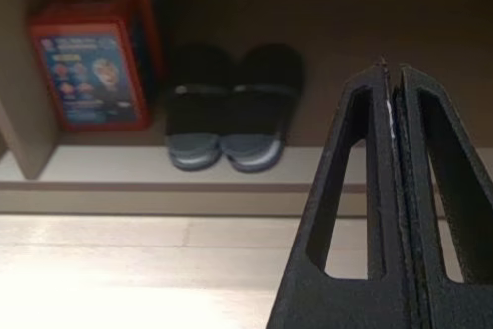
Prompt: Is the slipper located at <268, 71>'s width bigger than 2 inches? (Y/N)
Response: Y

